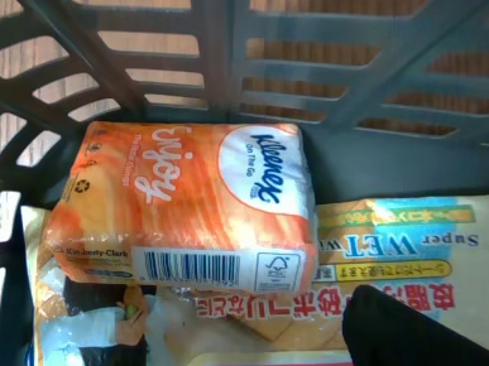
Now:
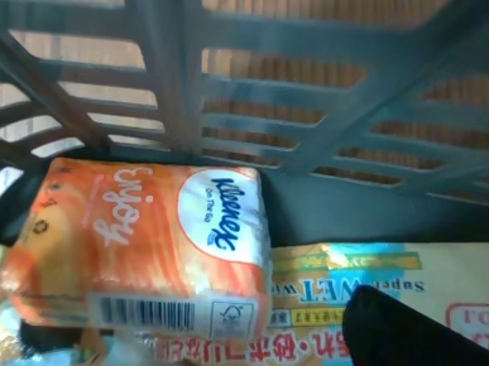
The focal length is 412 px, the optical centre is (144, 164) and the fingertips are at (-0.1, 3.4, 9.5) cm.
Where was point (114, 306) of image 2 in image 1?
[158, 260]
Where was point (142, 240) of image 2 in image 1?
[184, 195]
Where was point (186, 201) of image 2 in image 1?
[227, 156]
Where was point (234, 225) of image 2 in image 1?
[277, 178]
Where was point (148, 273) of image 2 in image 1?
[192, 227]
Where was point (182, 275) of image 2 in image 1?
[226, 228]
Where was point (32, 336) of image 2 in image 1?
[77, 294]
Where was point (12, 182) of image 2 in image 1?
[50, 147]
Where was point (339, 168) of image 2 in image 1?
[386, 119]
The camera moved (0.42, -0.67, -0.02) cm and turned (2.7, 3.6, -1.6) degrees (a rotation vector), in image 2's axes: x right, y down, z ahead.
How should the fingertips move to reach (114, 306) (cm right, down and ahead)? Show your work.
Same point in image 1: (158, 260)
Lens distortion: small
With the camera's turn undone = (158, 260) rotated by (-2.7, -3.6, 1.6) degrees = (129, 281)
Parallax in y = 281 − 306 = -25 px
Pixels from centre = 281 − 164 = 117 px
Depth = (focal length × move down − pixels from centre × move ahead) / parallax = (412 × (-0.67) − 117 × (-0.02)) / (-25) = (-276.04 − (-2.34)) / (-25) = -273.7 / (-25) = 10.9 cm
Right of the camera = (x − centre x) × depth / focal length = (114 − 144) × 10.9 / 412 = -0.8 cm
Down from the camera = (y − centre y) × depth / focal length = (306 − 164) × 10.9 / 412 = 3.8 cm
Offset = (right, down, depth) − fingertips = (-0.8, 3.8, 10.9) − (-0.1, 3.4, 9.5) = (-0.7, 0.4, 1.4) cm
Between the fingers? maybe
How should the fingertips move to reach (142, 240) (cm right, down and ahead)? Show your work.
Same point in image 1: (184, 195)
Lens distortion: small
With the camera's turn undone = (184, 195) rotated by (-2.7, -3.6, 1.6) degrees = (157, 215)
Parallax in y = 215 − 240 = -25 px
Pixels from centre = 215 − 164 = 51 px
Depth = (focal length × move down − pixels from centre × move ahead) / parallax = (412 × (-0.67) − 51 × (-0.02)) / (-25) = (-276.04 − (-1.02)) / (-25) = -275.02 / (-25) = 11.0 cm
Right of the camera = (x − centre x) × depth / focal length = (142 − 144) × 11.0 / 412 = -0.1 cm
Down from the camera = (y − centre y) × depth / focal length = (240 − 164) × 11.0 / 412 = 2.0 cm
Offset = (right, down, depth) − fingertips = (-0.1, 2.0, 11.0) − (-0.1, 3.4, 9.5) = (0.0, -1.4, 1.5) cm
Between the fingers? no
